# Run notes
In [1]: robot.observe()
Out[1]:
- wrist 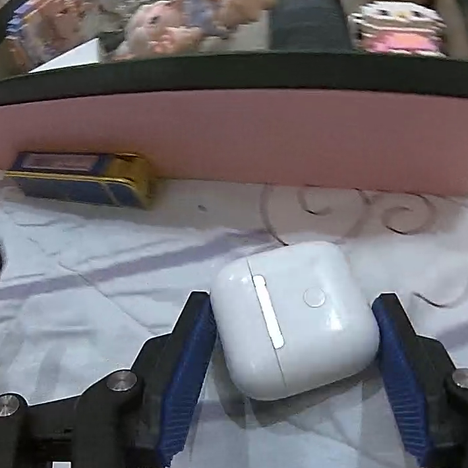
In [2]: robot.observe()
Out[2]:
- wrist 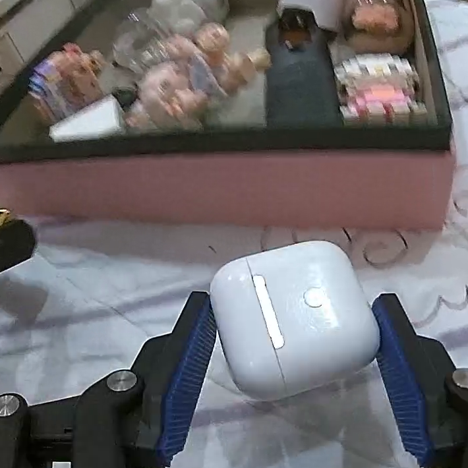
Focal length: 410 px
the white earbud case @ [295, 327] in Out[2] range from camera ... 99 millimeters.
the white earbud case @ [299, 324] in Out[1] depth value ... 100 millimeters.
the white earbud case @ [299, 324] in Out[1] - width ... 40 millimeters.
